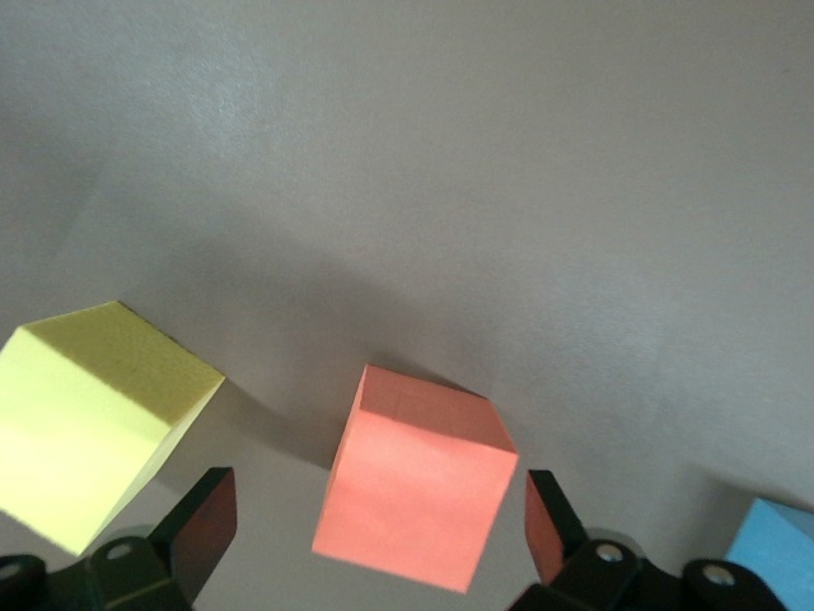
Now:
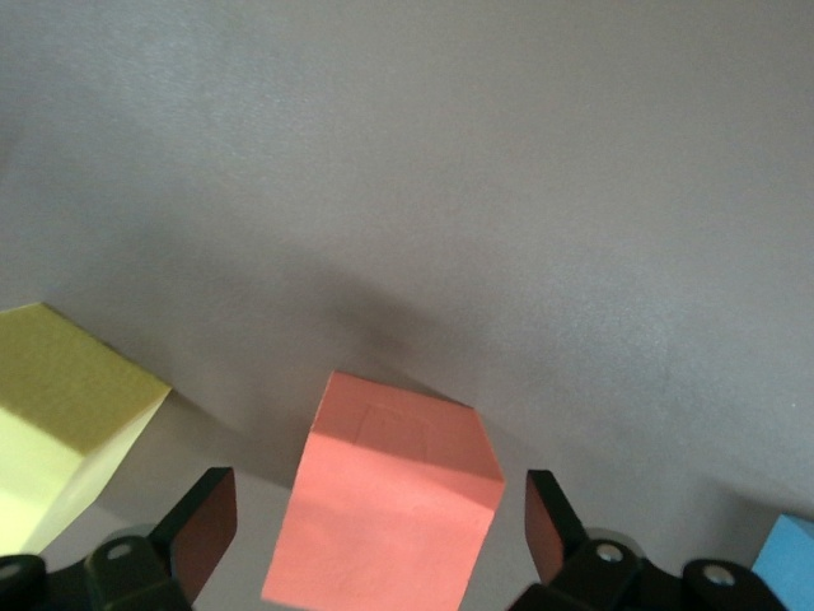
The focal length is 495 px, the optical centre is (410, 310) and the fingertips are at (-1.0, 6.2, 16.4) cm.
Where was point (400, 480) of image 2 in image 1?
[431, 451]
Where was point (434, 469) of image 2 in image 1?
[459, 442]
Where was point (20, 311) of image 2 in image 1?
[104, 307]
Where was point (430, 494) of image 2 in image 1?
[455, 464]
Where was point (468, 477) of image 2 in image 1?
[487, 450]
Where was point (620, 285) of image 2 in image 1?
[616, 293]
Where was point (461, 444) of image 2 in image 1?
[479, 424]
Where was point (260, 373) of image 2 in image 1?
[302, 365]
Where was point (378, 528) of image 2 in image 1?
[411, 492]
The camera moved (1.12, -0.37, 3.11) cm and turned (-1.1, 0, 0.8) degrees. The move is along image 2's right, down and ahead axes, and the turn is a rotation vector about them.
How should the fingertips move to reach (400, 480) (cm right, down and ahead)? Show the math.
Match in image 1: (431, 451)
Lens distortion: small
With the camera's turn undone = (431, 451) rotated by (1.1, 0, -0.8) degrees = (433, 440)
Shift in y = 440 - 480 = -40 px
Pixels from centre = 440 - 310 = 130 px
Depth = (focal length * move down - pixels from centre * move ahead) / shift = (495 * (-0.37) - 130 * 3.11) / (-40) = (-183.15 - 404.3) / (-40) = -587.45 / (-40) = 14.7 cm
Right of the camera = (x - centre x) * depth / focal length = (400 - 410) * 14.7 / 495 = -0.3 cm
Down from the camera = (y - centre y) * depth / focal length = (480 - 310) * 14.7 / 495 = 5.0 cm
Offset = (right, down, depth) - fingertips = (-0.3, 5.0, 14.7) - (-1.0, 6.2, 16.4) = (0.7, -1.2, -1.7) cm
If I closed now, would that point be between the fingertips? maybe
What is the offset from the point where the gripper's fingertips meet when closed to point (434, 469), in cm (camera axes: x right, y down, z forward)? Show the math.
Match in image 1: (459, 442)
Lens distortion: small
With the camera's turn undone = (459, 442) rotated by (1.1, 0, -0.8) degrees = (461, 431)
Shift in y = 431 - 469 = -38 px
Pixels from centre = 431 - 310 = 121 px
Depth = (focal length * move down - pixels from centre * move ahead) / shift = (495 * (-0.37) - 121 * 3.11) / (-38) = (-183.15 - 376.31) / (-38) = -559.46 / (-38) = 14.7 cm
Right of the camera = (x - centre x) * depth / focal length = (434 - 410) * 14.7 / 495 = 0.7 cm
Down from the camera = (y - centre y) * depth / focal length = (469 - 310) * 14.7 / 495 = 4.7 cm
Offset = (right, down, depth) - fingertips = (0.7, 4.7, 14.7) - (-1.0, 6.2, 16.4) = (1.7, -1.5, -1.7) cm
If I closed now, would that point be between the fingertips? maybe
